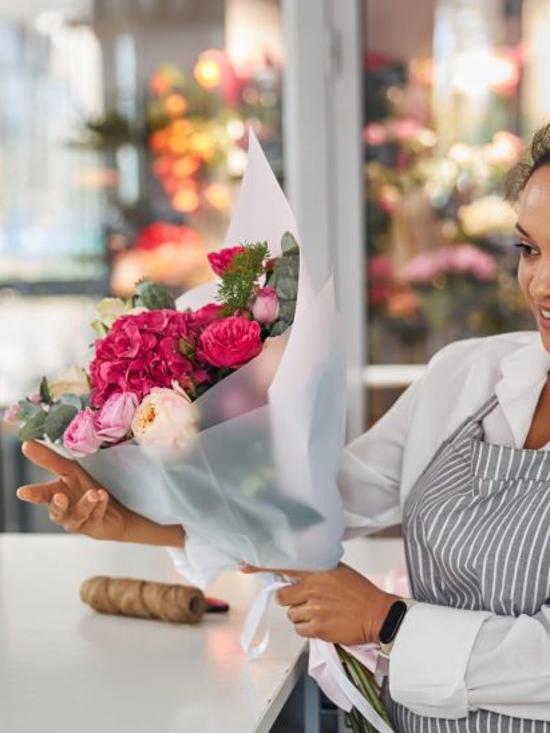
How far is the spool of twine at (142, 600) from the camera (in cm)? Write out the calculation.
Opposite edges: (79, 591), (206, 607)
True size: about 18.0 cm
Apparent size = sqrt((206 - 79)^2 + (607 - 591)^2) = 128 px
Focal length: about 1460 px
Depth = focal length * true size / apparent size = 1460 * 18.0 / 128 = 205.3 cm
